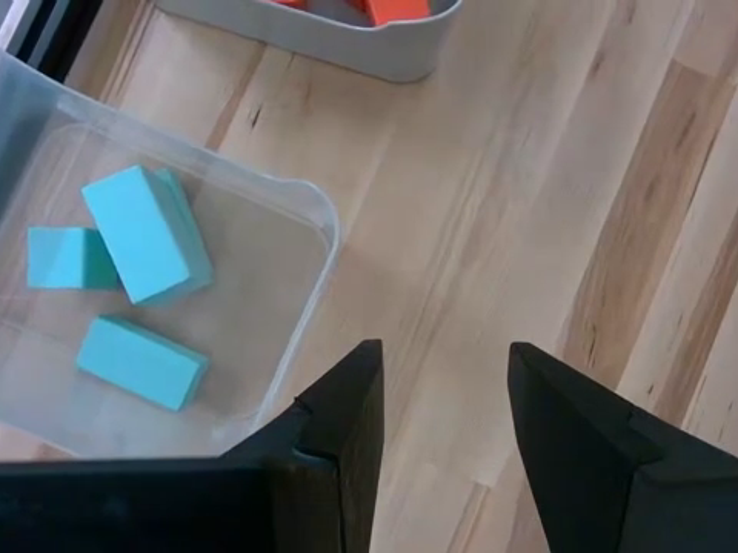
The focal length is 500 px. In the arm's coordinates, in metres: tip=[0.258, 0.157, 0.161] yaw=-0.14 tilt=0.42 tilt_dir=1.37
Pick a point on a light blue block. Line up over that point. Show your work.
Light blue block: pixel (137, 360)
Spot straight below the gripper: (426, 335)
Gap right in the image: about -0.152 m
Gap up in the image: about -0.012 m
Image right, in the arm's axes = (cos(yaw), sin(yaw)) = (cos(-0.14), sin(-0.14)) = (0.990, -0.140)
Image up, in the arm's axes = (-sin(yaw), cos(yaw)) = (0.140, 0.990)
Move = gap right * image right + gap up * image up = -0.152 * (0.990, -0.140) + (-0.012) * (0.140, 0.990) = (-0.152, 0.009) m
Goal = tip + move = (0.258, 0.157) + (-0.152, 0.009) = (0.106, 0.166) m
Distance to move = sqrt((-0.152)^2 + 0.009^2) = 0.152 m
Lined up already (within 0.02 m)? 0.152 >= 0.02, so no
